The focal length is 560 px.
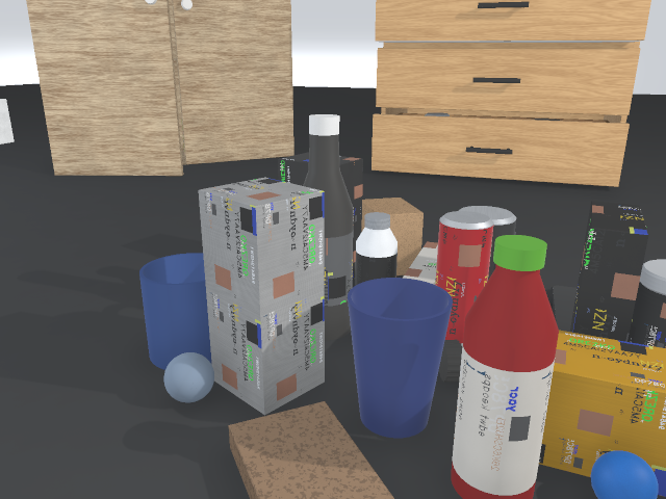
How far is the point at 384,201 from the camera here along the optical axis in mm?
801

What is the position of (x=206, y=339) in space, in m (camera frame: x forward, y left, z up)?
(0.530, 0.120, -0.086)

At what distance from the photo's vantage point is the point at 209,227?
1.509 feet

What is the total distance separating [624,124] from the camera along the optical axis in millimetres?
1187

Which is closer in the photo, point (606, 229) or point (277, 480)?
point (277, 480)

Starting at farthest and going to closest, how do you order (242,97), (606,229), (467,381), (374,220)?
(242,97), (374,220), (606,229), (467,381)

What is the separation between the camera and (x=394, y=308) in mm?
474

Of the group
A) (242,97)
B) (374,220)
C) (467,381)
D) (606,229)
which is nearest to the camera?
(467,381)

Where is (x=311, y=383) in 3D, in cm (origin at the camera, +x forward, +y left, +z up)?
(50.4, 1.9, -12.1)

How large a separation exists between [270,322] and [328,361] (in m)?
0.13

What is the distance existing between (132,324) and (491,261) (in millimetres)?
404

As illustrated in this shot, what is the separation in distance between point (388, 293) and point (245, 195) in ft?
0.47

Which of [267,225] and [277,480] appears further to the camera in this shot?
[267,225]

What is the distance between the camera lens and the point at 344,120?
2.56 m

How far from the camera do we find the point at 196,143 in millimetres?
1509

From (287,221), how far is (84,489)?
0.24 meters

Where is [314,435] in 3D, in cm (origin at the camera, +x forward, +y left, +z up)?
(41.2, 1.3, -13.7)

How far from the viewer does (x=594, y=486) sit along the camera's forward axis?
370mm

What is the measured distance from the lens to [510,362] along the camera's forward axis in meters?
0.33

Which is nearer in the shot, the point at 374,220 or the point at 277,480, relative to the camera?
the point at 277,480

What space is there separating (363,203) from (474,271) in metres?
0.27

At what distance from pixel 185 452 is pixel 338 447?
12.1cm

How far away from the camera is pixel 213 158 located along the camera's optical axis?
1542 millimetres
